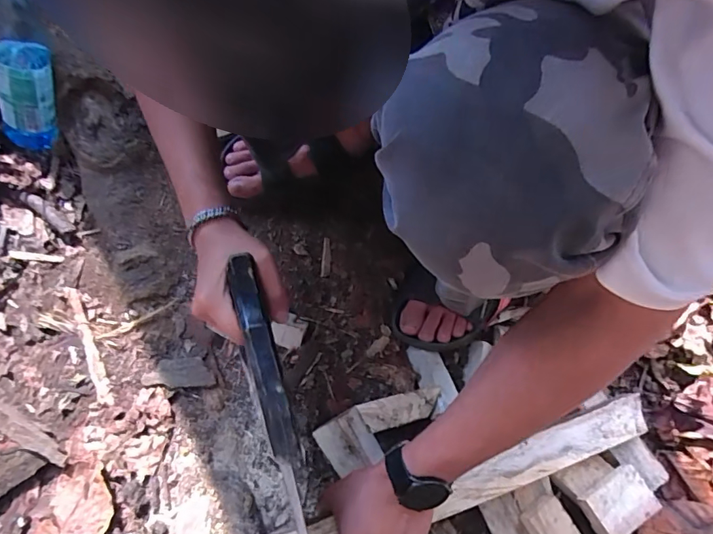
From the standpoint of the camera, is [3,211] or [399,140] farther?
[3,211]

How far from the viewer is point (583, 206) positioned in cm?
20.9

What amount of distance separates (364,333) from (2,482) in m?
0.447

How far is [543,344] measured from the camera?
326mm

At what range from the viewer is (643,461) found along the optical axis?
559mm

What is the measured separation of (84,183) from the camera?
1.996 feet

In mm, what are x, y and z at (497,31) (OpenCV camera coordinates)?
(58, -97, 213)

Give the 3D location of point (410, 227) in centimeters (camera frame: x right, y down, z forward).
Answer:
(2.5, -1.8, 23.3)

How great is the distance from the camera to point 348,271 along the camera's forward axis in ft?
2.095

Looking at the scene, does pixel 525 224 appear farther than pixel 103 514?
No

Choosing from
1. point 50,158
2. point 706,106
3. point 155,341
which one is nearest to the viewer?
point 706,106

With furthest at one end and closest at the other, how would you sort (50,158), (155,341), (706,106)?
(50,158) > (155,341) > (706,106)

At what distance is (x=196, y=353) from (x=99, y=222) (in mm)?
217

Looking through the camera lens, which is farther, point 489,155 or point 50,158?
point 50,158

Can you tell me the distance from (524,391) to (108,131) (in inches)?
22.39

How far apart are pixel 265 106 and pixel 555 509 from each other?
1.911 feet

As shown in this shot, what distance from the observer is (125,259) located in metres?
0.580

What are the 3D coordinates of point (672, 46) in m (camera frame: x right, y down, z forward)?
(0.126, -0.087, 0.209)

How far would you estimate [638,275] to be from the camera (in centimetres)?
25.6

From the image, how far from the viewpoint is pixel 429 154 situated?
0.712 feet

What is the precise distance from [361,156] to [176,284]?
0.298m

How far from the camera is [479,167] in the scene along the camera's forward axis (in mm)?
210

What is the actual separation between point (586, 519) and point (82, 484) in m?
0.564
